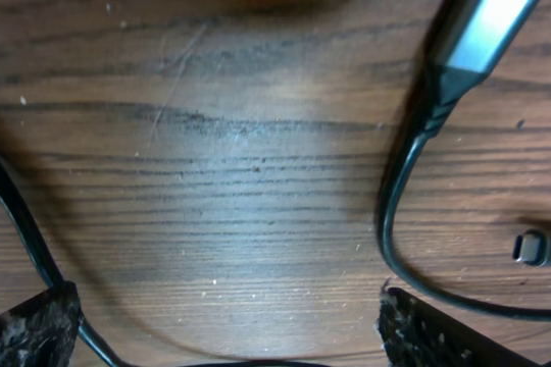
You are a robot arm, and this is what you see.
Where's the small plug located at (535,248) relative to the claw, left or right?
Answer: Right
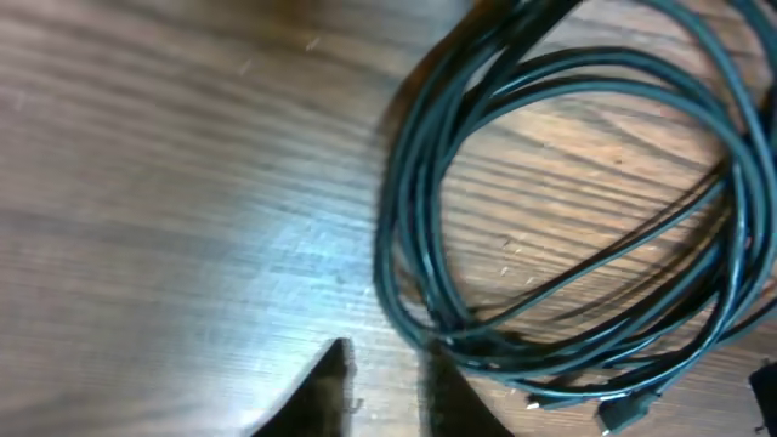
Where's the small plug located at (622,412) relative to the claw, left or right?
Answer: Right
